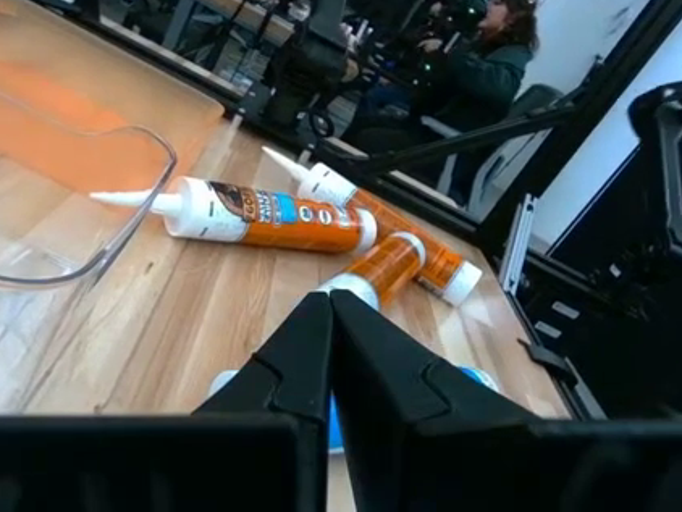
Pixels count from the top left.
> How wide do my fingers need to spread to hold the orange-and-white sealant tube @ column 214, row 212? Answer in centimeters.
4.8 centimeters
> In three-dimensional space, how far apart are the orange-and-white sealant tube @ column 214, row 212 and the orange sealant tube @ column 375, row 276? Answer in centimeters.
15.4 centimeters
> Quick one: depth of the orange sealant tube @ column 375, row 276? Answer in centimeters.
46.4 centimeters
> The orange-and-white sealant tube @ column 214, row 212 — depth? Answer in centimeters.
42.5 centimeters
